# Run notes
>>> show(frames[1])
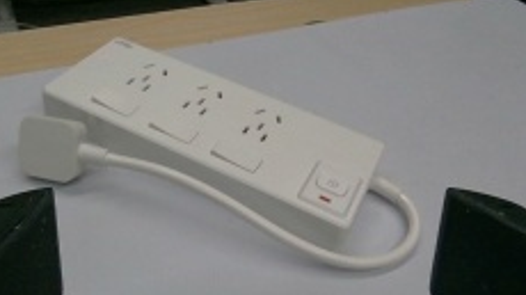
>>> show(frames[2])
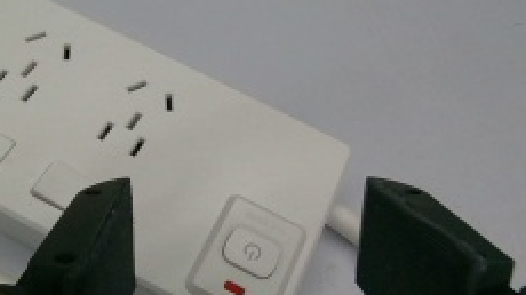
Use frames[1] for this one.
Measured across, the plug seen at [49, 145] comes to 2 inches.
